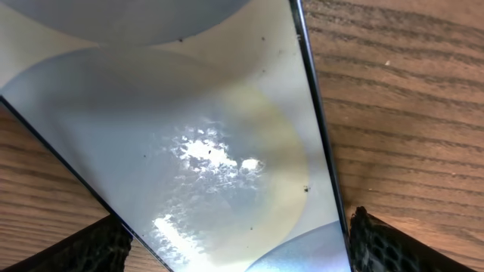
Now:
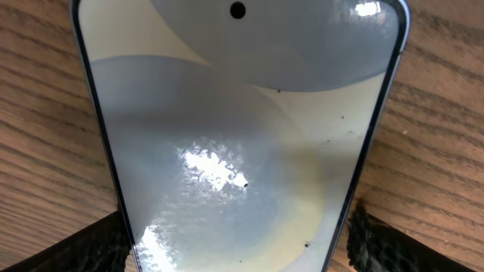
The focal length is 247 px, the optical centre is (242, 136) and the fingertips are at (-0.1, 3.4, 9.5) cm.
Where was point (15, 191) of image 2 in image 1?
[5, 205]
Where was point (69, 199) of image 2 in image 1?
[60, 203]
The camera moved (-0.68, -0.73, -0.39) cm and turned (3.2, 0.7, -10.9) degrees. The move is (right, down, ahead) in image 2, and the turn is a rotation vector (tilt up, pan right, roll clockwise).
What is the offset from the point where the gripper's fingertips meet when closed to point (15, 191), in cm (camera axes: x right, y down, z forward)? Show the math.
In image 1: (5, 205)
Lens distortion: small
With the camera's turn undone = (5, 205) rotated by (-3.2, -0.7, 10.9) degrees = (-14, 173)
Shift in x = -14 - 15 = -29 px
Pixels from centre = -14 - 242 = -256 px
Depth = (focal length * move right - pixels from centre * move ahead) / shift = (247 * (-0.68) - (-256) * (-0.39)) / (-29) = (-167.96 - 99.84) / (-29) = -267.8 / (-29) = 9.2 cm
Right of the camera = (x - centre x) * depth / focal length = (15 - 242) * 9.2 / 247 = -8.5 cm
Down from the camera = (y - centre y) * depth / focal length = (191 - 136) * 9.2 / 247 = 2.0 cm
Offset = (right, down, depth) - fingertips = (-8.5, 2.0, 9.2) - (-0.1, 3.4, 9.5) = (-8.4, -1.4, -0.3) cm
Is that point where the fingertips would close? no
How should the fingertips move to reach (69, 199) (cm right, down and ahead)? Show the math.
In image 1: (60, 203)
Lens distortion: small
With the camera's turn undone = (60, 203) rotated by (-3.2, -0.7, 10.9) degrees = (42, 182)
Shift in x = 42 - 69 = -27 px
Pixels from centre = 42 - 242 = -200 px
Depth = (focal length * move right - pixels from centre * move ahead) / shift = (247 * (-0.68) - (-200) * (-0.39)) / (-27) = (-167.96 - 78) / (-27) = -245.96 / (-27) = 9.1 cm
Right of the camera = (x - centre x) * depth / focal length = (69 - 242) * 9.1 / 247 = -6.4 cm
Down from the camera = (y - centre y) * depth / focal length = (199 - 136) * 9.1 / 247 = 2.3 cm
Offset = (right, down, depth) - fingertips = (-6.4, 2.3, 9.1) - (-0.1, 3.4, 9.5) = (-6.3, -1.1, -0.4) cm
Is that point where the fingertips would close? no
